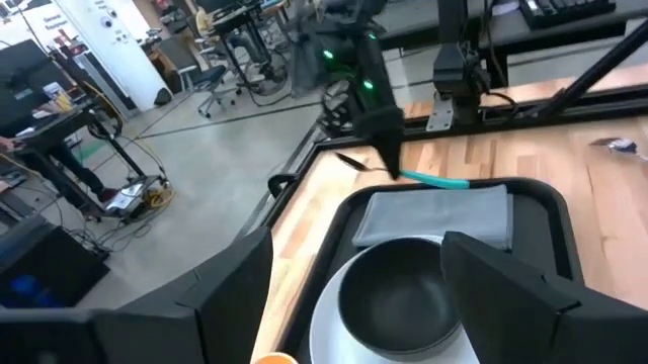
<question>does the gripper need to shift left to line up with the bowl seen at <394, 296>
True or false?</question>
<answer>False</answer>
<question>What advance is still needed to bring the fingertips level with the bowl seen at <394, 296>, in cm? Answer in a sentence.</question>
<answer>The gripper's remaining advance to be level with the bowl seen at <394, 296> is 25.9 cm.</answer>
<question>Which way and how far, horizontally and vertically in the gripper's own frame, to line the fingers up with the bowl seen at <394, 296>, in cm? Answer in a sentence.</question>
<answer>The sideways and vertical offset from the gripper's axis to the bowl seen at <394, 296> is 7.7 cm to the right and 23.0 cm down.</answer>
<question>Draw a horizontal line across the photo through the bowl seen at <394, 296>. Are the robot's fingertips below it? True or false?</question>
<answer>False.</answer>
